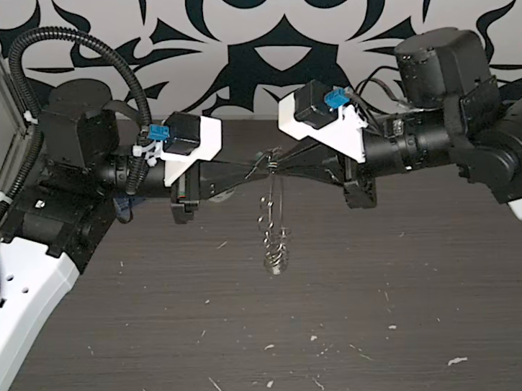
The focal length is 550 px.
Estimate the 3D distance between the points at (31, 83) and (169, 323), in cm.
62.1
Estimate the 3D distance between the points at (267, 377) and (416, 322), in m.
0.274
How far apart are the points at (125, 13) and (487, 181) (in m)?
0.834
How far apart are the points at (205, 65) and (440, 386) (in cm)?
75.6
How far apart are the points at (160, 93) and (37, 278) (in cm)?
80.6
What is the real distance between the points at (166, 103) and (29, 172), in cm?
72.8
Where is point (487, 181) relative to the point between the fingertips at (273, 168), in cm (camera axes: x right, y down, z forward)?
16.7, 1.2, -14.5
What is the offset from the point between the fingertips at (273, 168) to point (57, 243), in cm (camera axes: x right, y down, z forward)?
-19.2, 6.7, -10.5
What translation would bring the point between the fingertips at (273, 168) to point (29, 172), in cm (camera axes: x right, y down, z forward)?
-23.8, 0.4, -5.3
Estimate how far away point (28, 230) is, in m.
0.489
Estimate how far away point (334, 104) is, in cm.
46.2
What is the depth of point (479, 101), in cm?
45.9
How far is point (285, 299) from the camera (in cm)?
96.6
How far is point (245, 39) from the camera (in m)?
1.125
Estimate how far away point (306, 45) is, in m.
1.128
